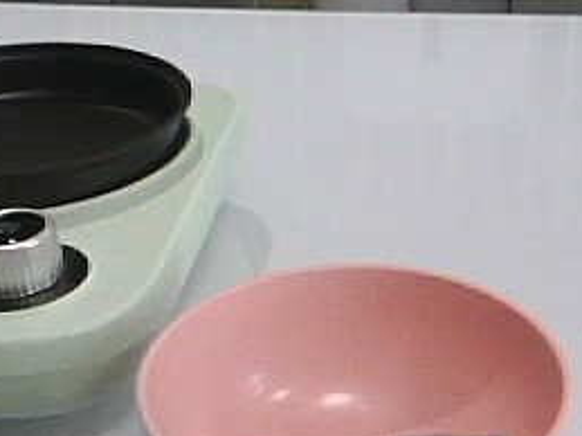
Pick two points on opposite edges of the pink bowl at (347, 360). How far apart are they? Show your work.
Real size ≈ 13.0 cm
Edge pixels: (138, 391), (567, 391)
Size in pixels = 567 - 138 = 429 px
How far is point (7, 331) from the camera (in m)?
0.364
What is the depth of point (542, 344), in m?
0.360
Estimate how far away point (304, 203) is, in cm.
57.8
